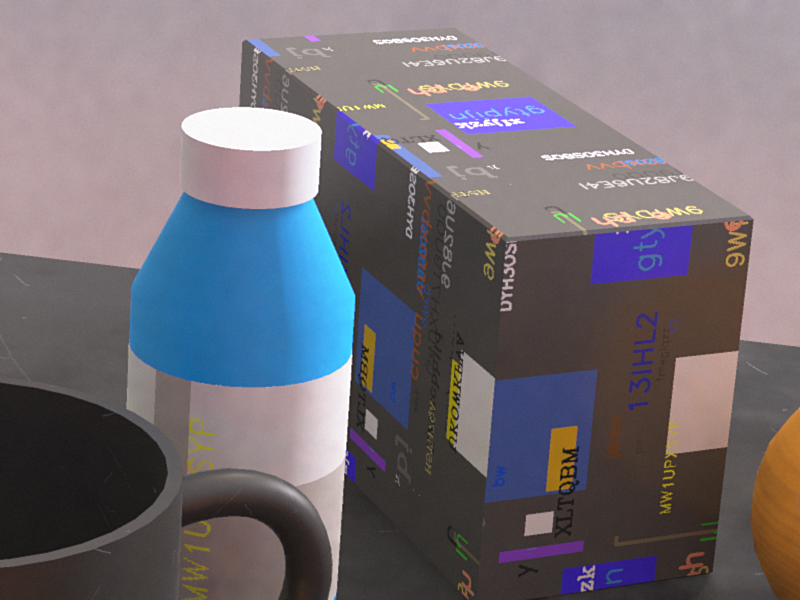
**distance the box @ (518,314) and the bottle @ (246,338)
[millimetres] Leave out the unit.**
78

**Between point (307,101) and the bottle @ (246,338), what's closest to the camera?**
bottle @ (246,338)

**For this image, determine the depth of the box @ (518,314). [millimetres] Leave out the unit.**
655

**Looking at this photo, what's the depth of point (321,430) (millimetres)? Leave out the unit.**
621

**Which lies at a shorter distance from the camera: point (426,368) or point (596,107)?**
point (426,368)

